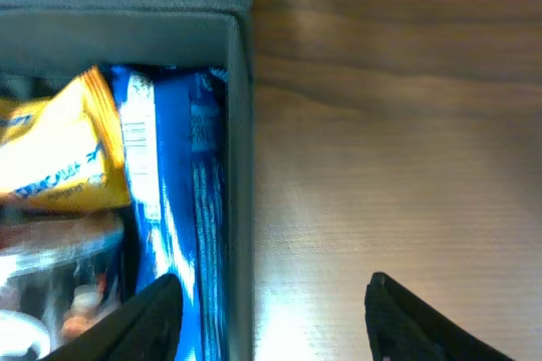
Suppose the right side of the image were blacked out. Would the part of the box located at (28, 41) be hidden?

no

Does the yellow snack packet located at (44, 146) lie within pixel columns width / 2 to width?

no

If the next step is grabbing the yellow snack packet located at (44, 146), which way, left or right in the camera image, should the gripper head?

left

